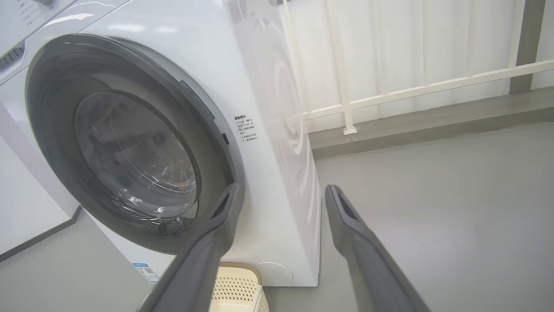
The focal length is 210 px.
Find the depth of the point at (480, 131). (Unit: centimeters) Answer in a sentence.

The distance from the camera to the point at (480, 131) is 98.6 cm.

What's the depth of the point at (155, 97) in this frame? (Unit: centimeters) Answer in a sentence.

The estimated depth of the point at (155, 97) from the camera is 33.4 cm.

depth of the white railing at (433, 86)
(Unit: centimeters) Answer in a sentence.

In this image, the depth of the white railing at (433, 86) is roughly 107.8 cm.

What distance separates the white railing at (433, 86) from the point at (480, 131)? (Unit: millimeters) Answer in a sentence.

The direct distance between the white railing at (433, 86) and the point at (480, 131) works out to 314 mm.

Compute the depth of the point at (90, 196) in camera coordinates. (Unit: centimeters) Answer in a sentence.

The range from the camera to the point at (90, 196) is 51.2 cm.

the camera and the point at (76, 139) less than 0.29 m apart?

no

